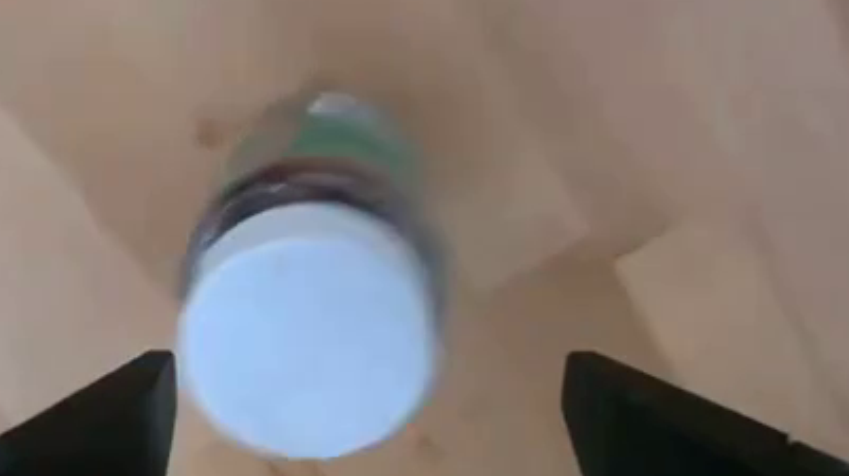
the white cap at pixel x=310, y=328 depth along approach from the fingertips = 2.2 centimetres
the white cap at pixel x=310, y=328 offset from gripper (L/R) = Left by 1.3 centimetres
